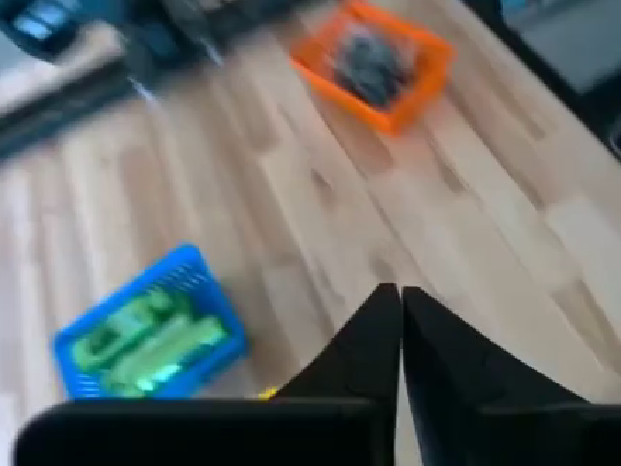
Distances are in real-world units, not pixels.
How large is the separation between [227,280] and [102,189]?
0.790 feet

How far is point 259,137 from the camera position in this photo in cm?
58.0

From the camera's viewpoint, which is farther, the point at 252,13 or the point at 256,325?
the point at 252,13

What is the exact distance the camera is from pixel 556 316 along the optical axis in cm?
38.0

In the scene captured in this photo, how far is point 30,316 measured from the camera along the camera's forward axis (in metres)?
0.551

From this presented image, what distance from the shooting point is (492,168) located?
46.4 centimetres

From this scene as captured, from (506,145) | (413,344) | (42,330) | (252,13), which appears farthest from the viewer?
(252,13)

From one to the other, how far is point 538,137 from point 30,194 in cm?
64.6

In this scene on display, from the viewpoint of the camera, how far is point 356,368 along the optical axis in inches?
2.57

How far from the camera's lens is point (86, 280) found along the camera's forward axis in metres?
0.552

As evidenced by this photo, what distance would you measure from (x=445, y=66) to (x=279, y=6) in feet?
0.986

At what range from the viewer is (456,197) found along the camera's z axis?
46.0cm

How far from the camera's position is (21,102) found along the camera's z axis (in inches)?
28.48

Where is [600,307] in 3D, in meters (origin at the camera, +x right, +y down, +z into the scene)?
(0.253, 0.065, 0.371)

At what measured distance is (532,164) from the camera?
17.80 inches

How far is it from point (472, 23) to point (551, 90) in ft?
0.495

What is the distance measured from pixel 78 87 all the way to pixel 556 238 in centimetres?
68.0

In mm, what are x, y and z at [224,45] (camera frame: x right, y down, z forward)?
(-124, -274, 684)

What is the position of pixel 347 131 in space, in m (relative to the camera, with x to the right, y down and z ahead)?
(0.045, -0.121, 0.543)

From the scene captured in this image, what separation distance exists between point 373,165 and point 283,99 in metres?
0.169

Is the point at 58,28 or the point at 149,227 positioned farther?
the point at 149,227

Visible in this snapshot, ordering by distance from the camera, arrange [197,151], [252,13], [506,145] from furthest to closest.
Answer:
[252,13] > [197,151] > [506,145]

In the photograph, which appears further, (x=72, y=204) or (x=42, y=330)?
(x=72, y=204)
